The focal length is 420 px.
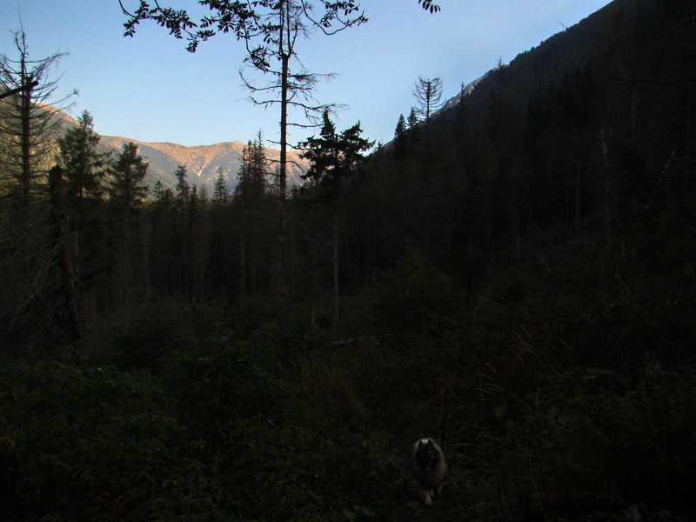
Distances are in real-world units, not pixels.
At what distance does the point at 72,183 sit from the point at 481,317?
94.0 feet

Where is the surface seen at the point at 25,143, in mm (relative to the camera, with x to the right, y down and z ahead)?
(-11364, -4156, 14822)

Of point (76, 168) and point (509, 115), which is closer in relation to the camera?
point (76, 168)

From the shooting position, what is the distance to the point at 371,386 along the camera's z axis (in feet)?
31.5

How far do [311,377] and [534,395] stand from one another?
445 centimetres

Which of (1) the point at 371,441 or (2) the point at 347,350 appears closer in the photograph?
(1) the point at 371,441

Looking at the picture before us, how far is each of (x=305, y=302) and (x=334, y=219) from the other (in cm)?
915

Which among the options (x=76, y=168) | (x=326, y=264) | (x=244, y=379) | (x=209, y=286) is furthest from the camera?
(x=209, y=286)

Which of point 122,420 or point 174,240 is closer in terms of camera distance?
point 122,420

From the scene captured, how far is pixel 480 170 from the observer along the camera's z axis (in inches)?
1693

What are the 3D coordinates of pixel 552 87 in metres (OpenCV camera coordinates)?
(28.75, -24.35, 58.66)

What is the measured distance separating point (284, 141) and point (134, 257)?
25.2 metres

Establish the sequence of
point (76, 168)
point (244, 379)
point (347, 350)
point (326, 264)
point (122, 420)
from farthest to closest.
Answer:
point (326, 264) > point (76, 168) > point (347, 350) > point (244, 379) > point (122, 420)

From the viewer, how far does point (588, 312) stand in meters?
7.94

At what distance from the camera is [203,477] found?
392 centimetres

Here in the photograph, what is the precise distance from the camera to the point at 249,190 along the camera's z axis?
134 feet

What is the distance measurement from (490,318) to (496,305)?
6.36 ft

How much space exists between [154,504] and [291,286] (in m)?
34.5

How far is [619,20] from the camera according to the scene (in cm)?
2844

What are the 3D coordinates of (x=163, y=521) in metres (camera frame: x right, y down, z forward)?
(-1.33, 1.88, 3.03)

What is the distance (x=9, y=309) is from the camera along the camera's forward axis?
9878 mm

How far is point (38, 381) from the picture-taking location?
5.04 metres

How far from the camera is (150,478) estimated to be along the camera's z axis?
3.68m
